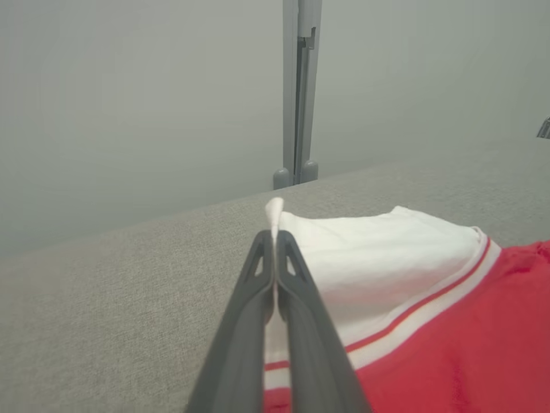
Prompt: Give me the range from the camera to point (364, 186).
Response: 31.6 cm.

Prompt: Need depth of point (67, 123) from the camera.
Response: I'd say 42.6 cm.

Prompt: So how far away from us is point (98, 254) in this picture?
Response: The camera is 24.4 cm from point (98, 254).

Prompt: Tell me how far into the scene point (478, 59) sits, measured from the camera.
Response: Approximately 67.8 cm.

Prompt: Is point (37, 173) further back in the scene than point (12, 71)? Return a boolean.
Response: true

